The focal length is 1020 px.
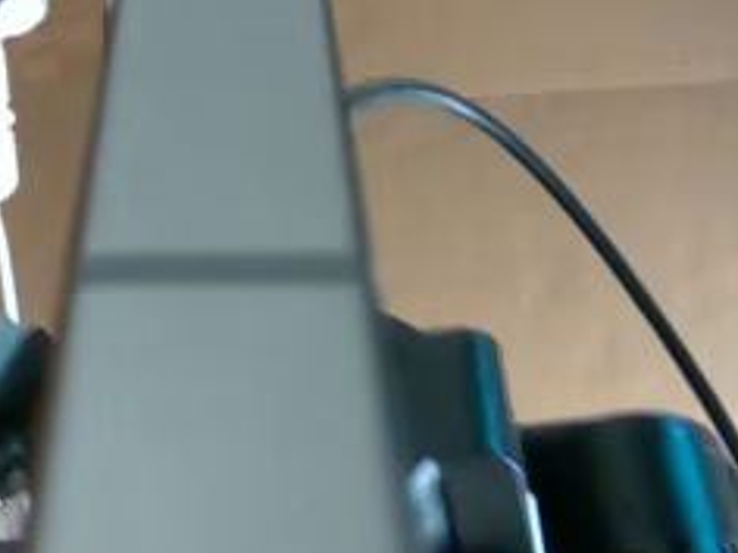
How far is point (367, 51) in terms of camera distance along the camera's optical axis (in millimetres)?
979

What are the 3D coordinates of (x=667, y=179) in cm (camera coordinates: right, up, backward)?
(28.6, 9.6, -102.4)

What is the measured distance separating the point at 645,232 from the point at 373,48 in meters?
0.325

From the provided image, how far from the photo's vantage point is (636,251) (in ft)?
3.431

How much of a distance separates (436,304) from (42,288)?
434 millimetres

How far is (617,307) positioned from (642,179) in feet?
0.435

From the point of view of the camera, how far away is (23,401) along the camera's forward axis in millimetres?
271

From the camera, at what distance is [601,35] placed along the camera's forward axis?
98.0 centimetres

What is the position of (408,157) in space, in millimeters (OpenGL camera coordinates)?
(36, 118, -1012)

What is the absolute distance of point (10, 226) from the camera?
27.39 inches

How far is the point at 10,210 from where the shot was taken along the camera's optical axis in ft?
2.287

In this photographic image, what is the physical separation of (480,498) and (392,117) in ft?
2.617

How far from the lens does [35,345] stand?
0.288 metres

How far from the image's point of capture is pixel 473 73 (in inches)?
38.92

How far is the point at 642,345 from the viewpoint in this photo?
1.073 m

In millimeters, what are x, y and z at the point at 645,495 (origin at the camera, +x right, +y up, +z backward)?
(74, -59, -290)
